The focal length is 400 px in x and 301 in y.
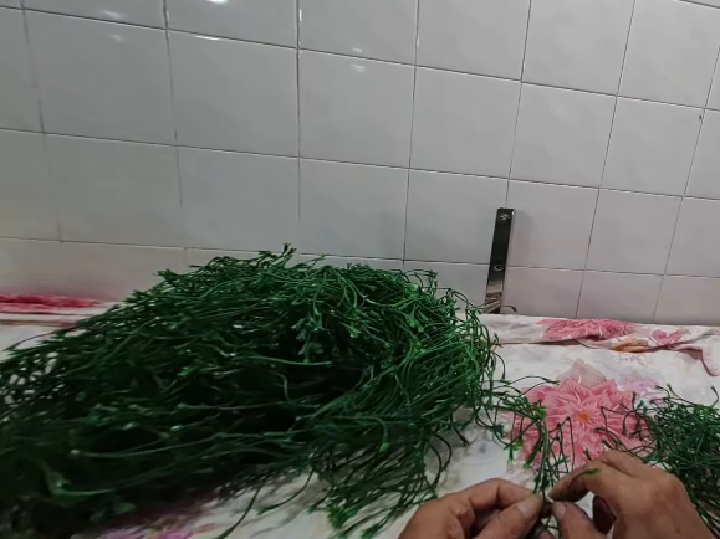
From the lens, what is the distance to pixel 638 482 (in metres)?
0.260

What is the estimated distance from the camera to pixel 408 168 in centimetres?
68.2

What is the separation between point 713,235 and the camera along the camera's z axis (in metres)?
0.539

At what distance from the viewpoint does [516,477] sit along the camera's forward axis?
415 millimetres

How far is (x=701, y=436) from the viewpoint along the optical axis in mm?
367

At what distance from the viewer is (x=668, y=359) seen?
505 millimetres

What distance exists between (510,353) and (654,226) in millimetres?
352

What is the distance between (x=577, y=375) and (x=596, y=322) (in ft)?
0.387

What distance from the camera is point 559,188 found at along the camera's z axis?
1.970ft

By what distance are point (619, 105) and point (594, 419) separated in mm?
569

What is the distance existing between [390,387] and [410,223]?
363 mm

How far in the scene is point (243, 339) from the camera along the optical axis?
0.513 metres

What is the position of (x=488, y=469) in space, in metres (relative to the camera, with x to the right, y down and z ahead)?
(0.110, 0.257, 0.436)

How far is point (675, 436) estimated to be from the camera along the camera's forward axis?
1.245 ft

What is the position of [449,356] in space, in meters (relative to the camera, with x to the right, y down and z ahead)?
(0.072, 0.112, 0.433)

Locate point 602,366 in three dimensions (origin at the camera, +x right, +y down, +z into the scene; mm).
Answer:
(292, 197, 534)

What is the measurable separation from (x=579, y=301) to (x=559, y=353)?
0.487ft

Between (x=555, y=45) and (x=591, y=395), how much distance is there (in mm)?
641
